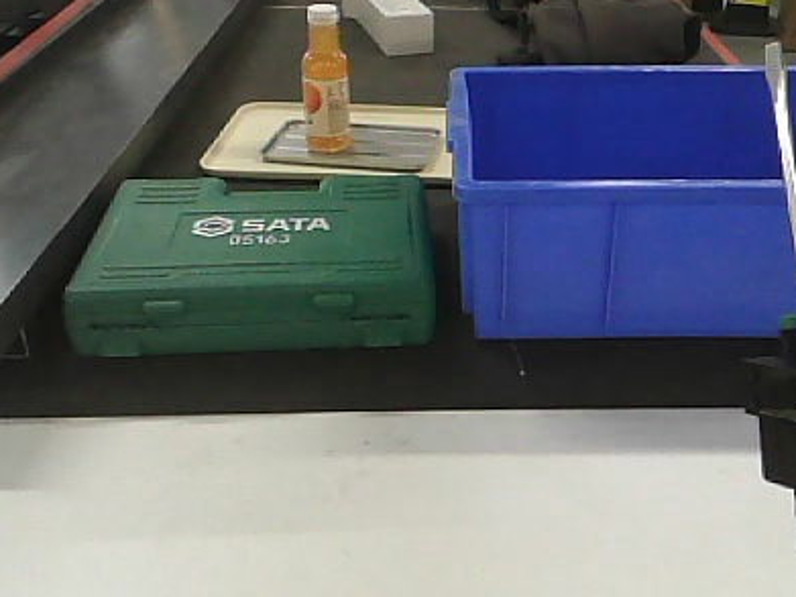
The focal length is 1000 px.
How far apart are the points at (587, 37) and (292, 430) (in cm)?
91.0
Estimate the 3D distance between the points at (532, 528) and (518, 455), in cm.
9.1
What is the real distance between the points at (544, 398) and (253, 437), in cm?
27.1
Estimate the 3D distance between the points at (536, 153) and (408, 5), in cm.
74.4
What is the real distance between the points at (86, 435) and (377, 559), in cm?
32.3
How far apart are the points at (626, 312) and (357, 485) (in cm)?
29.8
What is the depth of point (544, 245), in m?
0.917
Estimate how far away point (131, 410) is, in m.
0.940
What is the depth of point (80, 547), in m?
0.794
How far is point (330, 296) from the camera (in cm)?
93.2
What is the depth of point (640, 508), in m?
0.829
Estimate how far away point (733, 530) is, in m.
0.809
